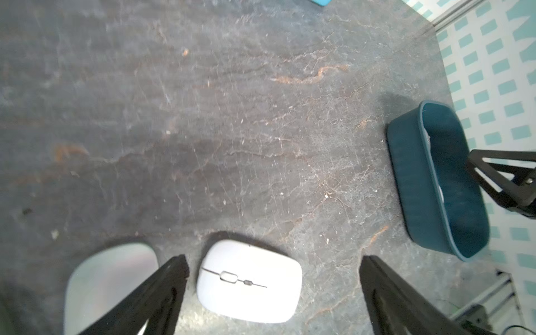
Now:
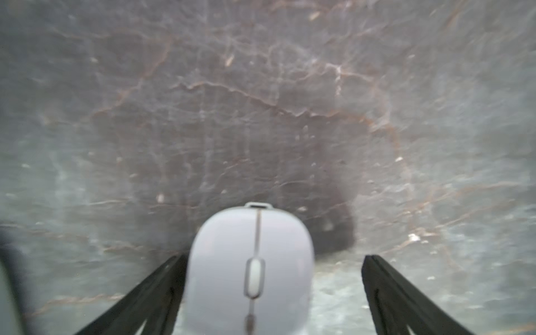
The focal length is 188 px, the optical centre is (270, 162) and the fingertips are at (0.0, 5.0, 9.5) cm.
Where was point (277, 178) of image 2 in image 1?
[269, 182]
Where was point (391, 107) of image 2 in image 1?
[299, 148]
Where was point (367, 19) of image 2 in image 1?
[283, 122]
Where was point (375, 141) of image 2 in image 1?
[298, 160]
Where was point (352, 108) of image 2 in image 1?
[287, 150]
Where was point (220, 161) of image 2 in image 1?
[246, 180]
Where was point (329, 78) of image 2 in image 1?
[277, 142]
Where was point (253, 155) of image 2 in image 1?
[258, 175]
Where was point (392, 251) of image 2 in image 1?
[320, 204]
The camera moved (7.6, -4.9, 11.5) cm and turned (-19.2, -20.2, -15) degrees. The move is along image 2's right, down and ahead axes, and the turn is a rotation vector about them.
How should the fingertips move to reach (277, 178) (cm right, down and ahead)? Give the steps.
Match in image 1: (269, 182)
Lens distortion: small
Corrected for the turn = (269, 182) rotated by (19.2, 20.2, 15) degrees = (342, 126)
Disparity in x = 342 − 277 = 65 px
Pixels from centre = 342 − 270 = 72 px
Depth = (focal length × move right − pixels from centre × move ahead) ÷ disparity = (188 × 7.6 − 72 × 11.5) ÷ 65 = (1428.8 − 828) ÷ 65 = 600.8 ÷ 65 = 9.2 cm
Right of the camera = (x − centre x) × depth ÷ focal length = (277 − 270) × 9.2 ÷ 188 = 0.3 cm
Down from the camera = (y − centre y) × depth ÷ focal length = (178 − 162) × 9.2 ÷ 188 = 0.8 cm
From the fingertips = (right, down, depth) − fingertips = (0.3, 0.8, 9.2) − (0.0, 5.0, 9.5) = (0.3, -4.2, -0.3) cm
Between the fingers? no
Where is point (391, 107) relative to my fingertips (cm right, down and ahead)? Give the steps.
Match in image 1: (299, 148)
Lens distortion: small, but non-square pixels can throw off triangulation
Depth ≈ 9.4 cm
Right of the camera ≈ 6.1 cm
Down from the camera ≈ -2.6 cm
From the fingertips = (right, down, depth) − fingertips = (6.1, -2.6, 9.4) − (0.0, 5.0, 9.5) = (6.1, -7.6, -0.1) cm
Between the fingers? no
